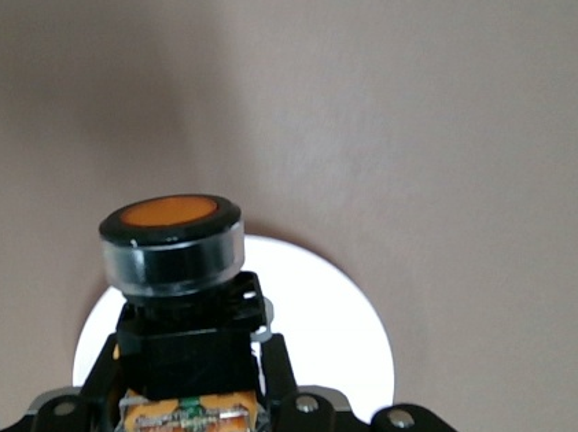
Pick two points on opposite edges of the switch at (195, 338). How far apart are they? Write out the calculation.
Actual size ≈ 3.7 cm
Endpoints: (116, 345), (267, 333)
Apparent size = √((267 − 116)² + (345 − 333)²) = 151 px
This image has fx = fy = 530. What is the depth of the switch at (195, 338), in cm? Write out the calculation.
Depth = focal length × actual size ÷ apparent size = 530 × 3.7 ÷ 151 = 13.0 cm
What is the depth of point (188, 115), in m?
0.291
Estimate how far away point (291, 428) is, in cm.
10.7
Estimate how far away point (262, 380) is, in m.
0.134
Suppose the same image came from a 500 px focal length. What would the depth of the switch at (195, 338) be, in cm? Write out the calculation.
Depth = focal length × actual size ÷ apparent size = 500 × 3.7 ÷ 151 = 12.3 cm
